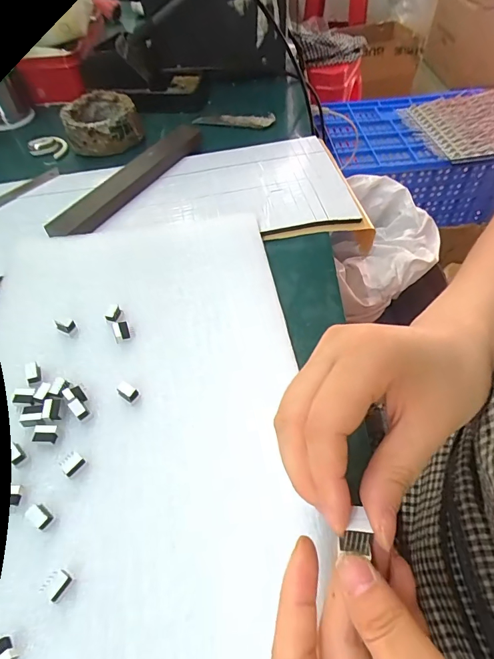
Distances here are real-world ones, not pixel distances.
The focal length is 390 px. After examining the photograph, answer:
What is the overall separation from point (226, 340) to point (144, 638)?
0.170 meters

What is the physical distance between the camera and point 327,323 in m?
0.305

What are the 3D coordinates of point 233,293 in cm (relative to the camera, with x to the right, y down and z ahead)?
(-1.0, -2.8, 30.7)

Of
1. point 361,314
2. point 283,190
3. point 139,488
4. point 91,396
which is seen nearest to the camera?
point 139,488

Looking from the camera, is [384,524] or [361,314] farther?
[361,314]

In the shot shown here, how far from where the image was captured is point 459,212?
1.073 m

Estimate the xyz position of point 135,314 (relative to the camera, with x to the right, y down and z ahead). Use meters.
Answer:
(-0.082, -0.011, 0.290)

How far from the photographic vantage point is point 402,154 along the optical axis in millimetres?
1018

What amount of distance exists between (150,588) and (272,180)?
35.6 cm

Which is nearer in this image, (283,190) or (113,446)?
(113,446)

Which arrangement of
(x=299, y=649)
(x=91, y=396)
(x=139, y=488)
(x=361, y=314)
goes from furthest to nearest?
(x=361, y=314)
(x=91, y=396)
(x=139, y=488)
(x=299, y=649)

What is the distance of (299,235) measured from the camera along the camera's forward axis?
1.191 feet

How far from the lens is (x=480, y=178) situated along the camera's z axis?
1002mm

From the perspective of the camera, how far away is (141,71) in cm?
48.3

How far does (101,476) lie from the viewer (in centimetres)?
22.2

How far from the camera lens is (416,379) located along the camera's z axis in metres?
0.162

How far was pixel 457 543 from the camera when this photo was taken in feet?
0.806

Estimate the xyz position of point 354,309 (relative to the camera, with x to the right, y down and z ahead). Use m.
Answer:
(0.200, -0.036, 0.729)

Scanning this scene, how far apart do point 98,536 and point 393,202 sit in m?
0.896

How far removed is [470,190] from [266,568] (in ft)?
3.684

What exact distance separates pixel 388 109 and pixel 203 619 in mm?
1315

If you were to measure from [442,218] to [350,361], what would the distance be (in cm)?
110.9

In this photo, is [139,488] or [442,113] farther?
[442,113]
